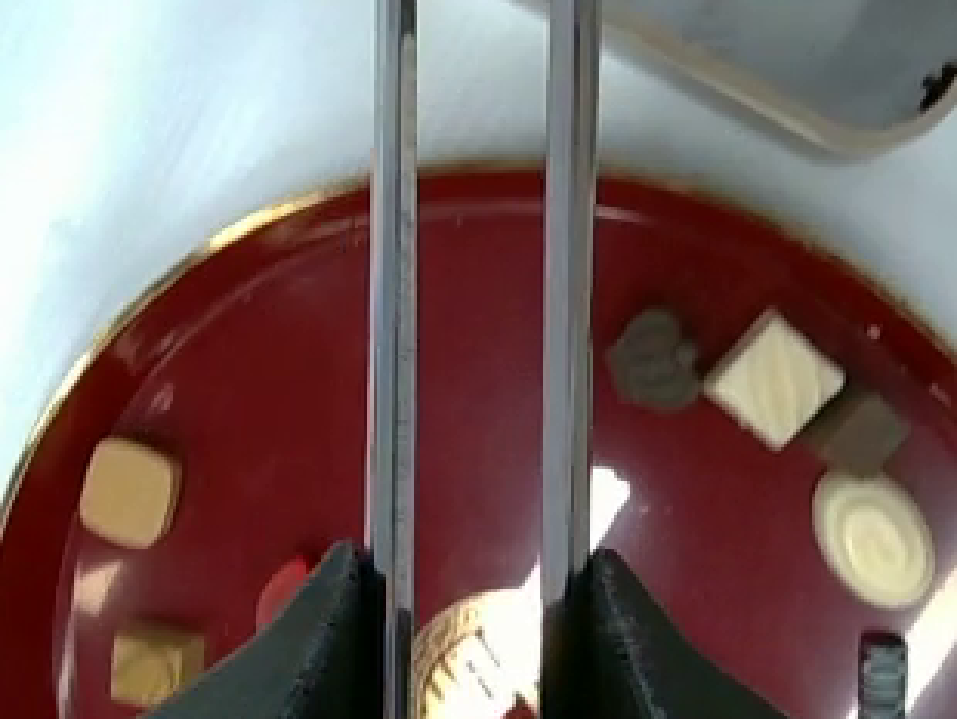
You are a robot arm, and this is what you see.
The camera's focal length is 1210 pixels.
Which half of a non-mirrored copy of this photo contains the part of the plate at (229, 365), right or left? Left
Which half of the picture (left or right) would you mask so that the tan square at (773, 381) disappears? Right
